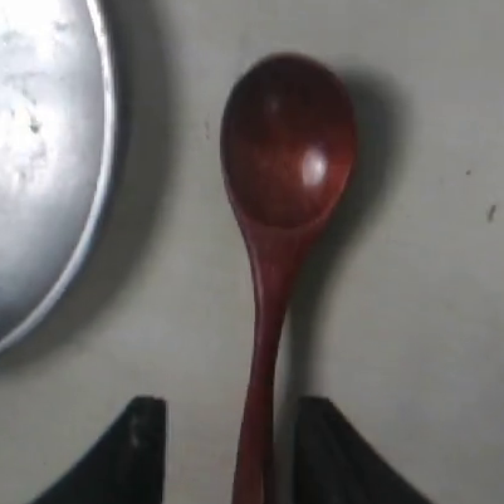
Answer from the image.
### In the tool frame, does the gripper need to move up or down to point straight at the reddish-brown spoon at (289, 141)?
Up

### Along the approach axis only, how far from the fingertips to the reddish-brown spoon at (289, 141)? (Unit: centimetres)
7.6 cm

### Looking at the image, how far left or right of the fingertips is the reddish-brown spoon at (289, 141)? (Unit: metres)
Right 0.017 m

